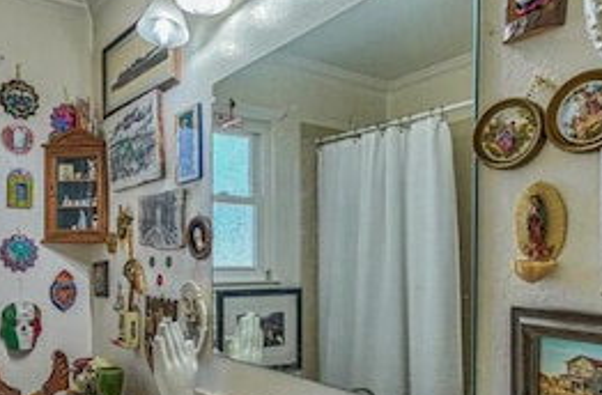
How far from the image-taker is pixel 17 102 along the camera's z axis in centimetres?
210

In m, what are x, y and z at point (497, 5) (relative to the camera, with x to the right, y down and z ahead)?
(0.29, -0.28, 0.91)

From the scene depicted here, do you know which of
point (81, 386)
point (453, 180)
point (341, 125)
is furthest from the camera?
point (81, 386)

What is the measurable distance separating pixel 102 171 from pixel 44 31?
2.07 feet

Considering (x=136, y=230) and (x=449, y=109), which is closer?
(x=449, y=109)

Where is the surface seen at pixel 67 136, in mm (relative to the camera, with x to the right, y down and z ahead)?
(-958, -228, 2144)

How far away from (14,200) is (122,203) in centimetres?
46

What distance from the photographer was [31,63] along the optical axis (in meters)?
2.18

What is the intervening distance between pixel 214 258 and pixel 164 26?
671 mm

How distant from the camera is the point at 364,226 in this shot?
3.53ft

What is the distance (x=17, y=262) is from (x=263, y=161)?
1284 mm

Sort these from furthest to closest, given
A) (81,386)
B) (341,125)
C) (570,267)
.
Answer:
(81,386)
(341,125)
(570,267)

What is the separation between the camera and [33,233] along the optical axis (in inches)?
81.3

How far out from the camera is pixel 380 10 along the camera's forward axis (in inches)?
43.2

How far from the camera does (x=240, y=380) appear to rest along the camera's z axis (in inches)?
53.2

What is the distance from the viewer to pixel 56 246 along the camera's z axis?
83.4 inches

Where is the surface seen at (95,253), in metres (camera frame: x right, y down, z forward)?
(-0.88, 0.25, 2.16)

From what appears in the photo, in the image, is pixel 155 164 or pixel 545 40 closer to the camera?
pixel 545 40

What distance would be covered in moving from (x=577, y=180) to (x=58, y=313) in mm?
1972

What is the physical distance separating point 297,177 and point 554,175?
1.83 ft

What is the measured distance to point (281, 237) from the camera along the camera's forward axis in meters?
1.25

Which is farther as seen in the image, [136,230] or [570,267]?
[136,230]

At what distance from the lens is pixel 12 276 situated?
1.99 metres
